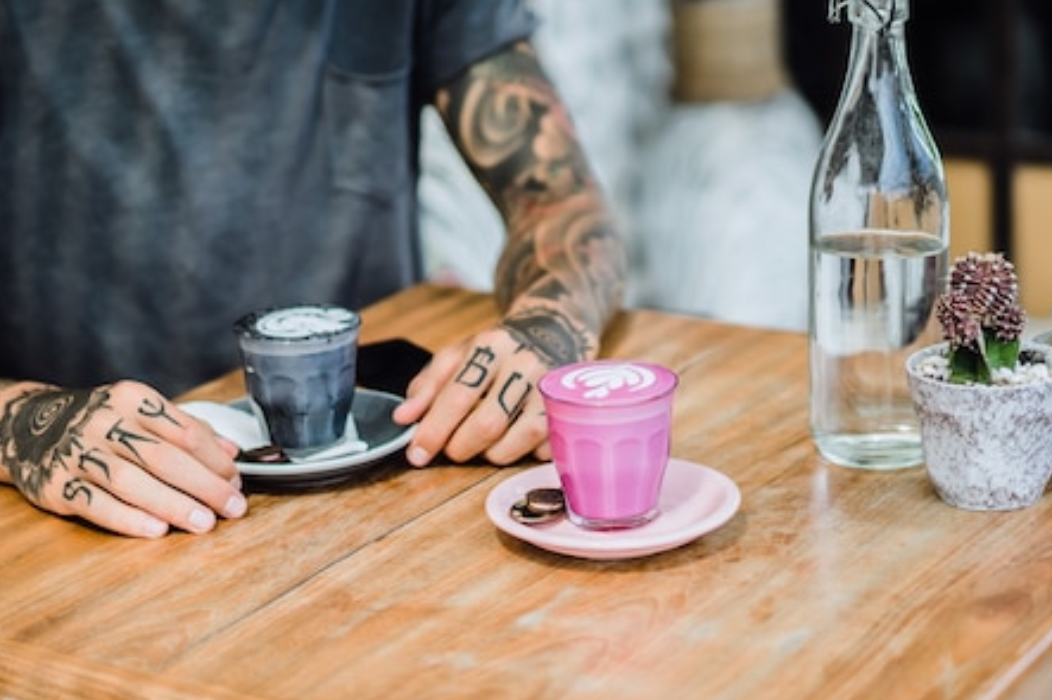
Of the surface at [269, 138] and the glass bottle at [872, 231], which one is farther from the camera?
the surface at [269, 138]
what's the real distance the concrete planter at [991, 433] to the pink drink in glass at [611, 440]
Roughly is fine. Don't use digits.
twenty-one centimetres
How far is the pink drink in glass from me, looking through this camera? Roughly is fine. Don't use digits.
one hundred seventy-eight centimetres
